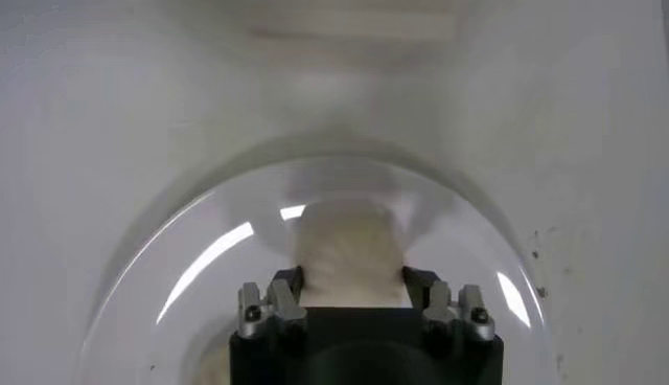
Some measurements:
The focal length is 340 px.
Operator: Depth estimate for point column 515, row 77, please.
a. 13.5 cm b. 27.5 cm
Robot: b
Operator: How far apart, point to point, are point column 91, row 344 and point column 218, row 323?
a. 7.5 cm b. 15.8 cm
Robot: a
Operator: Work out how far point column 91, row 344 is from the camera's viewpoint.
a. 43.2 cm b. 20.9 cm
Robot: b
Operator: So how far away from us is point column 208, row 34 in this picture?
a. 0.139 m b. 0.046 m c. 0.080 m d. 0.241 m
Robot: d
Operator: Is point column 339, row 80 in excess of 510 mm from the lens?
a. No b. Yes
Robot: a
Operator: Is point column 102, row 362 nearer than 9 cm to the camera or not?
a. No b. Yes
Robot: a
